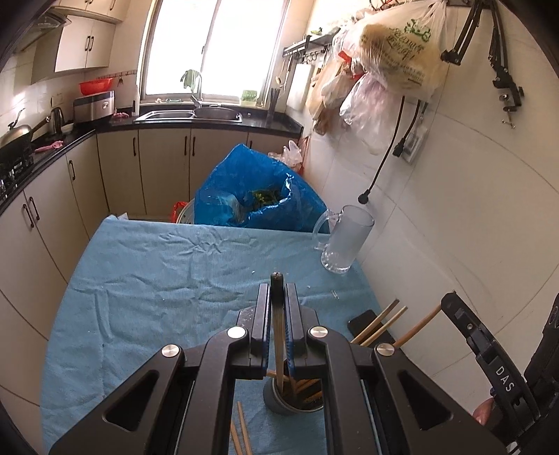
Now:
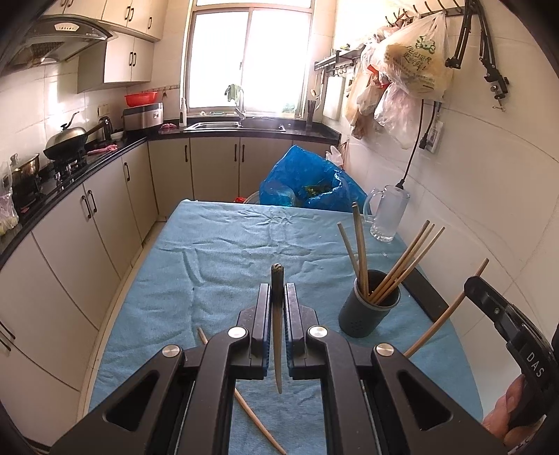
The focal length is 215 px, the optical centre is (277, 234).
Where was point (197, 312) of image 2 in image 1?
[108, 376]
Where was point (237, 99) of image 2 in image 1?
[194, 86]
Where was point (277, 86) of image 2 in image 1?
[240, 73]
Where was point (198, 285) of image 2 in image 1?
[107, 341]
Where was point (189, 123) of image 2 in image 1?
[142, 112]
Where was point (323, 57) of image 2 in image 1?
[293, 42]
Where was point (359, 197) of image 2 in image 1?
[314, 207]
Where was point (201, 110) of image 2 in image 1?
[157, 97]
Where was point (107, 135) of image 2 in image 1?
[58, 128]
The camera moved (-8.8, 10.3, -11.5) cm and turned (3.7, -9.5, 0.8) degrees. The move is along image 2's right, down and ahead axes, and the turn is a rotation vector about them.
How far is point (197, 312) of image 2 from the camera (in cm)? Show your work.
Same point in image 1: (108, 376)
Lens distortion: too large to triangulate
Depth ≈ 34.1 cm
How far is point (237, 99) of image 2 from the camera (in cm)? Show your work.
Same point in image 1: (194, 86)
Lens distortion: too large to triangulate
Depth ≈ 150.9 cm
